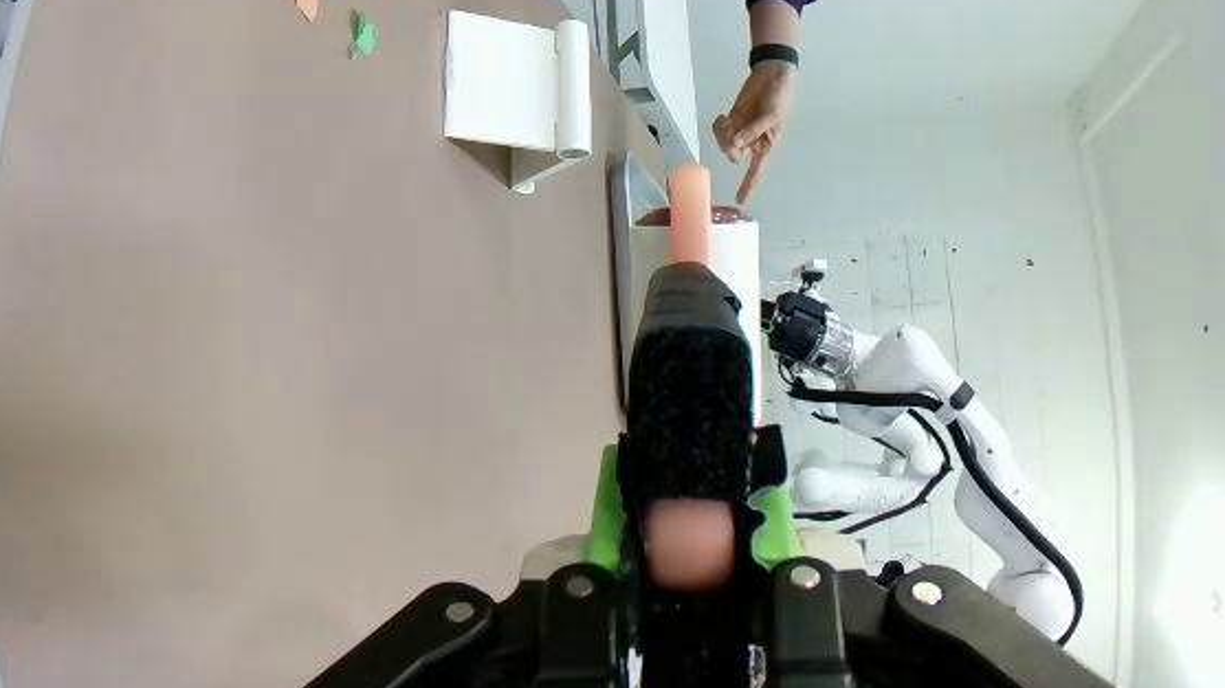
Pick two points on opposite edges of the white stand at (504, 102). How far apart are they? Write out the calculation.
Actual size ≈ 10.9 cm
Opposite edges: (445, 102), (590, 102)
Size in pixels = 590 - 445 = 145 px
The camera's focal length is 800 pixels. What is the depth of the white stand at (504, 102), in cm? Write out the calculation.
Depth = focal length × actual size / size in pixels = 800 × 10.9 / 145 = 60.1 cm
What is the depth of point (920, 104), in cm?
403.5
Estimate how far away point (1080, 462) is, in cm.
340.6
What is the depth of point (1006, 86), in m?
3.79
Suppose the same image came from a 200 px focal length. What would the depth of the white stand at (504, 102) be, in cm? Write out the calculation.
Depth = focal length × actual size / size in pixels = 200 × 10.9 / 145 = 15.0 cm
